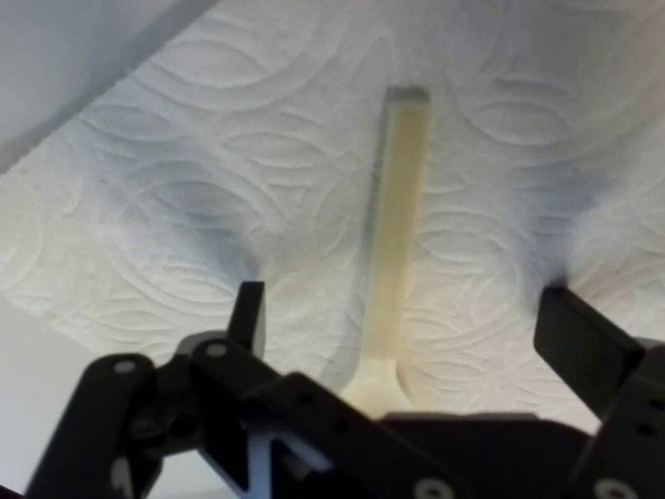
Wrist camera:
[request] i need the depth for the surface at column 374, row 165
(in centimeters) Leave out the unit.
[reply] 14
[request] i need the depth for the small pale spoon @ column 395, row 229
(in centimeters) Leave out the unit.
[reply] 15
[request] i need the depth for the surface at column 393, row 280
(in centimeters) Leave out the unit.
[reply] 16
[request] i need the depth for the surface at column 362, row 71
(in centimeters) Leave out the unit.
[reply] 12
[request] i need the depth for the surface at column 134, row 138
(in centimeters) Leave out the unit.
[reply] 13
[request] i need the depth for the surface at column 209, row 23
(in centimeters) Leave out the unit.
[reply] 11
